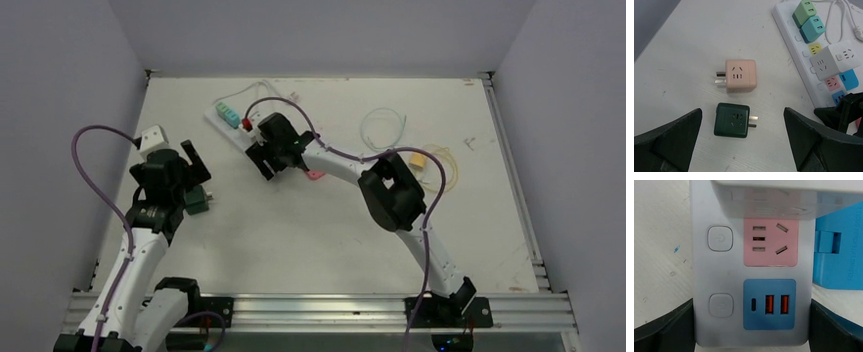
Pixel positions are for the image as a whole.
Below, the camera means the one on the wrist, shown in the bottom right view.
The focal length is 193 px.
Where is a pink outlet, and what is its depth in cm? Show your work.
Location: (769, 242)
Endpoints: (743, 242), (797, 242)
Apparent size = 797 - 743 = 54 px
Actual size ≈ 3.3 cm
Distance from the camera = focal length · actual size / apparent size = 193 · 3.3 / 54 = 11.8 cm
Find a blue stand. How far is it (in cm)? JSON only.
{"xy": [849, 247], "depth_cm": 13.1}
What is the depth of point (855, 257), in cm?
13.3
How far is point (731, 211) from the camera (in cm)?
9.7
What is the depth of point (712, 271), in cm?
11.8
